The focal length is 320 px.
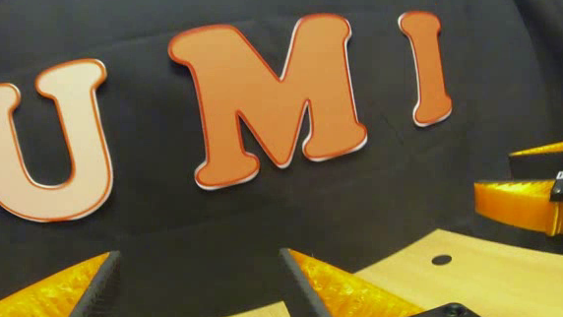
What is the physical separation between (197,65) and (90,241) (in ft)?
1.454

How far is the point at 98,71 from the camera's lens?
45.2cm

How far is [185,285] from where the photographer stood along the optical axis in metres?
0.622

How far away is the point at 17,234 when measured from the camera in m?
0.457

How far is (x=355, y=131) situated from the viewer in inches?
26.70

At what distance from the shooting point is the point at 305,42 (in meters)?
0.590

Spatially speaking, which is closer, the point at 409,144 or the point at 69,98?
the point at 69,98

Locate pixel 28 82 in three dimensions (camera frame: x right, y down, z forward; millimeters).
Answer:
(-438, -148, 405)

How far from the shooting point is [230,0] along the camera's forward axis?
520mm

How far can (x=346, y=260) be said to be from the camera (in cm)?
78.0

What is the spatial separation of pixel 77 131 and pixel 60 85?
0.100m

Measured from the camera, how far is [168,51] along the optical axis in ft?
1.619

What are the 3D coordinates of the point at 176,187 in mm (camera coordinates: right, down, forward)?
(-191, 64, 557)

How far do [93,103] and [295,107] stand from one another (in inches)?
14.81

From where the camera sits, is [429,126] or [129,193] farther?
[429,126]

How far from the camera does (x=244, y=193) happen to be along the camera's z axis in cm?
61.2

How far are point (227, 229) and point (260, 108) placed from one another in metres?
0.282

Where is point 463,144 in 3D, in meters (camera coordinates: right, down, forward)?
(0.585, -0.032, 0.883)

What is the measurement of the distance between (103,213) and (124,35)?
1.241ft

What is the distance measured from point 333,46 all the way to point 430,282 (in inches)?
27.07
